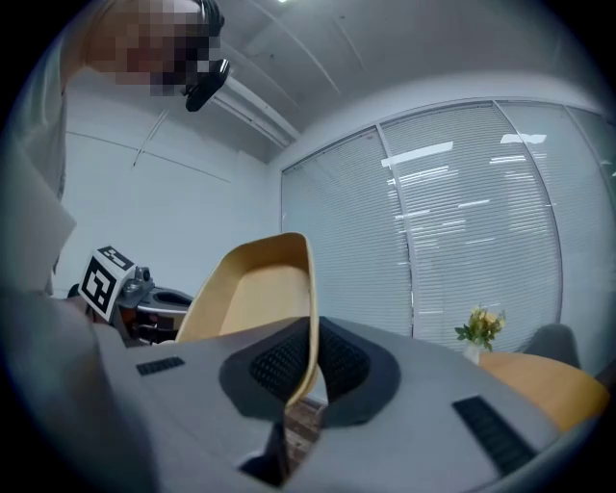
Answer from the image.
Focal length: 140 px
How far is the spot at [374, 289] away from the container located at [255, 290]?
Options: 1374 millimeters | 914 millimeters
914 millimeters
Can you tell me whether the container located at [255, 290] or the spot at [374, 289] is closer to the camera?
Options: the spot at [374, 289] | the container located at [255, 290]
the container located at [255, 290]
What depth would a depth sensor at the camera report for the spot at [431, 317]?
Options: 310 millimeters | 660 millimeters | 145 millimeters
660 millimeters
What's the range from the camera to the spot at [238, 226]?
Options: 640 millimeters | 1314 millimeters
1314 millimeters
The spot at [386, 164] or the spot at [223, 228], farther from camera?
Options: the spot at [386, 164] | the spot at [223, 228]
the spot at [223, 228]
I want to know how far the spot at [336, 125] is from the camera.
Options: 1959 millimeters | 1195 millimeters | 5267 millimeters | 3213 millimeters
1195 millimeters
